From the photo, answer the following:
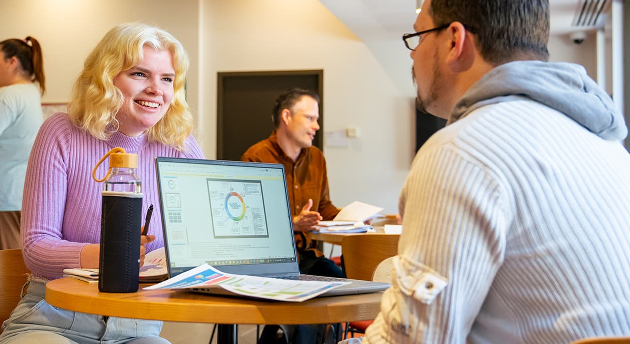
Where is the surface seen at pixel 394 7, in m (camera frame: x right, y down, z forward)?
(0.73, -1.53, 7.03)

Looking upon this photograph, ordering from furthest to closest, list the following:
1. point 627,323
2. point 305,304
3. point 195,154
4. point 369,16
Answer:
1. point 369,16
2. point 195,154
3. point 305,304
4. point 627,323

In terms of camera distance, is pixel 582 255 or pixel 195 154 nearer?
pixel 582 255

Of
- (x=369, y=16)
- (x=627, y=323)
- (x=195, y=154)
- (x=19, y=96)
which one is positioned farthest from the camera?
(x=369, y=16)

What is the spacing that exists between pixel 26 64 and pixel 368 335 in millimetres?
3639

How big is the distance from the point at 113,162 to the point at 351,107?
6977 mm

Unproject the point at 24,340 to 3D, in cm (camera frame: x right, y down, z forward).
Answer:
(-67, 39, 164)

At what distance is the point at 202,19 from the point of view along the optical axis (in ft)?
27.7

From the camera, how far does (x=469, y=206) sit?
1.02 metres

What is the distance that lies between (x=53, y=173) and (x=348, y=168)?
662 cm

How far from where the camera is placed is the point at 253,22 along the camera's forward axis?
8.48 m

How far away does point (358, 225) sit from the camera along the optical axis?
3782 millimetres

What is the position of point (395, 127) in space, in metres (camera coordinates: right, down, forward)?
(0.89, -0.49, 8.32)

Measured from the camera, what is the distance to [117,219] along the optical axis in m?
1.36

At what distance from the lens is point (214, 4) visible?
8.50 metres

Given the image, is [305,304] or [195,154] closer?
[305,304]

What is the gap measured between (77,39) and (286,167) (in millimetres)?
5013

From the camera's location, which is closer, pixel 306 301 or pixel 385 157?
pixel 306 301

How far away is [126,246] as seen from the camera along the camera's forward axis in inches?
54.2

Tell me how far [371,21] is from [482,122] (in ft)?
21.9

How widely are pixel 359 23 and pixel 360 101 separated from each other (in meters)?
0.98

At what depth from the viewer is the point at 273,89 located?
27.9ft

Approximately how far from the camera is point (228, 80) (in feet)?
28.0
